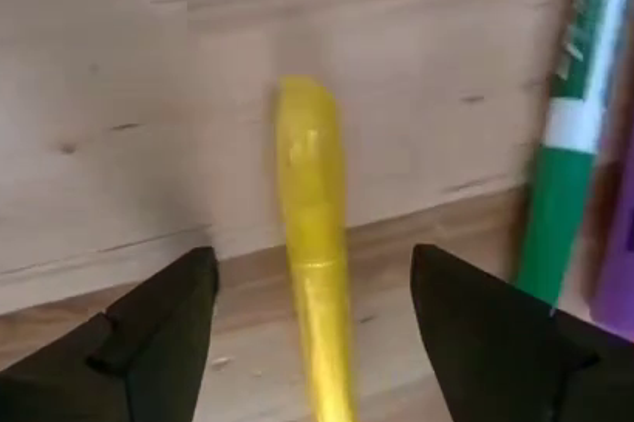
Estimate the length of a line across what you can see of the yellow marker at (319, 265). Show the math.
Real size ≈ 1.2 cm
Edges: (291, 267), (345, 265)
Size in the image = √((345 - 291)² + (267 - 265)²) = 54 px
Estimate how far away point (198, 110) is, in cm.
10.3
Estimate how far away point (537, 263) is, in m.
0.12
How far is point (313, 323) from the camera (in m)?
0.11
